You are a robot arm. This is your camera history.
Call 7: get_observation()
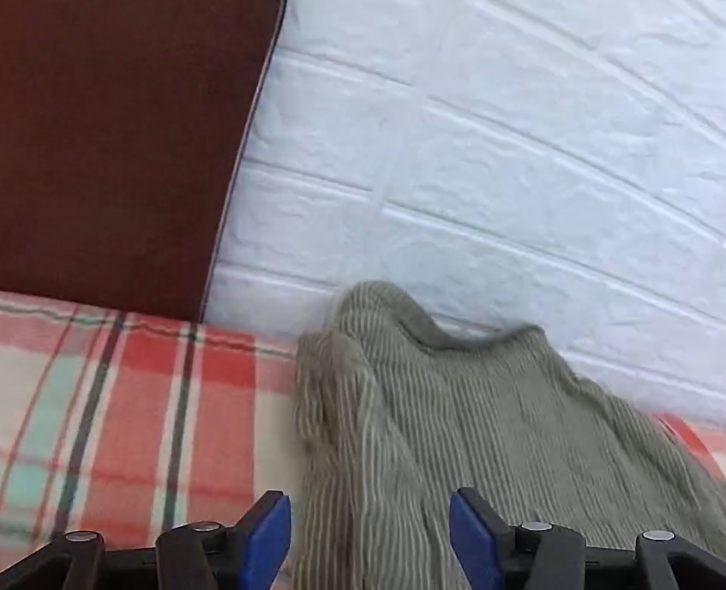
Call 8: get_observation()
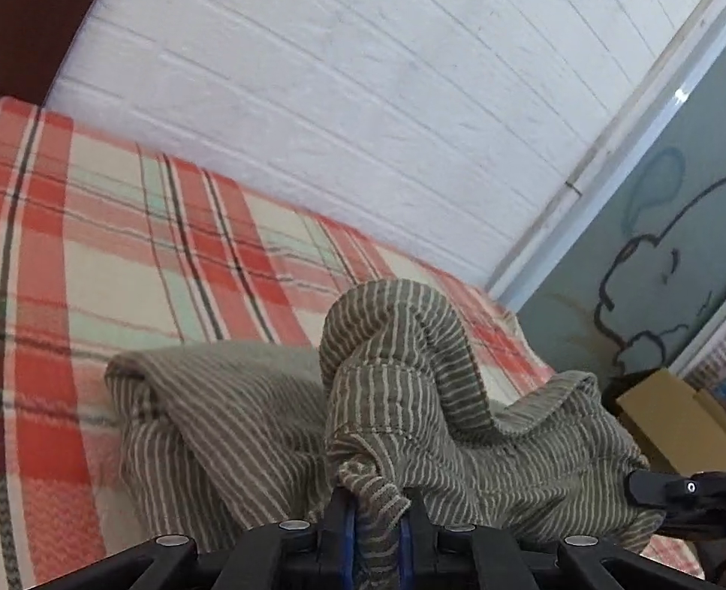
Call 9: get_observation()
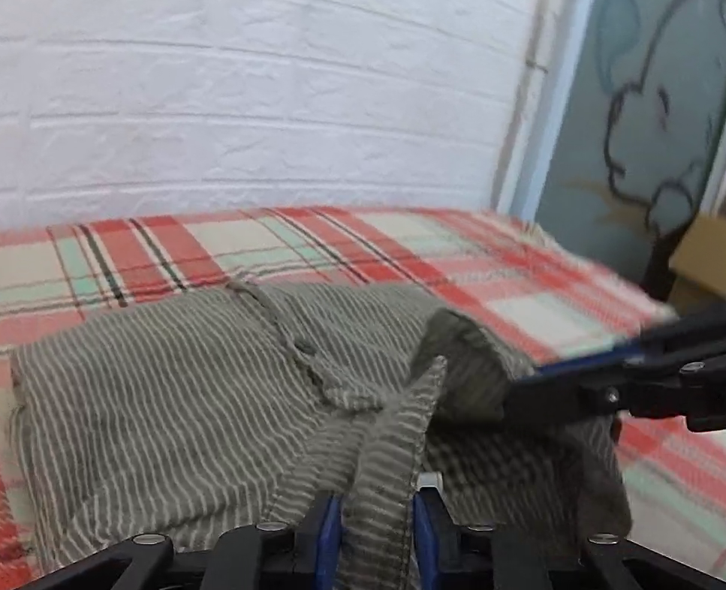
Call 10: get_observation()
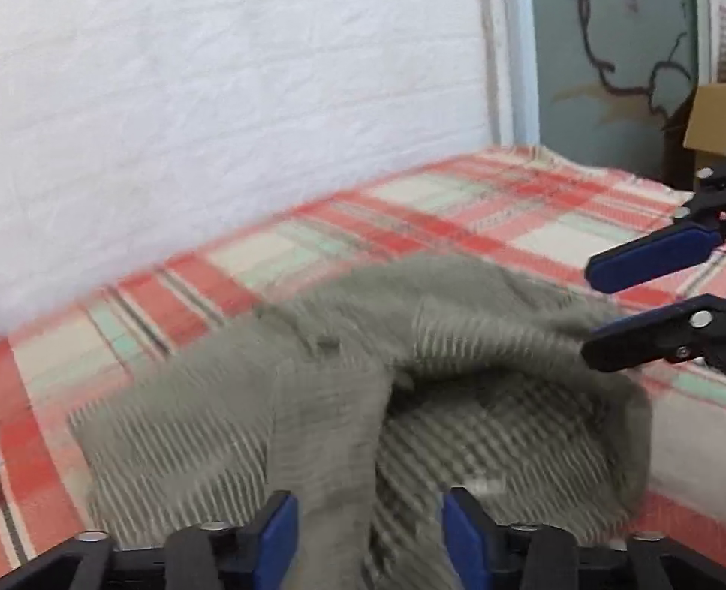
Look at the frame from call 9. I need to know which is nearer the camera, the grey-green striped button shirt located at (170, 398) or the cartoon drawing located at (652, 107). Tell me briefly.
The grey-green striped button shirt is nearer the lens.

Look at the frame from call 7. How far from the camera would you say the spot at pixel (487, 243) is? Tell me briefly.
Estimated at 403 millimeters.

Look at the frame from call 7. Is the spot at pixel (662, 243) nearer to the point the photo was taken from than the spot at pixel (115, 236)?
No

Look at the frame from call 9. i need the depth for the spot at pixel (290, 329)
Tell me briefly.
Its depth is about 272 millimeters.

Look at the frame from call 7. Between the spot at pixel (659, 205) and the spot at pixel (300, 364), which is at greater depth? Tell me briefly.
The farther one is the spot at pixel (659, 205).

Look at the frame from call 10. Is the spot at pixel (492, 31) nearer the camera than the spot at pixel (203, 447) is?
No

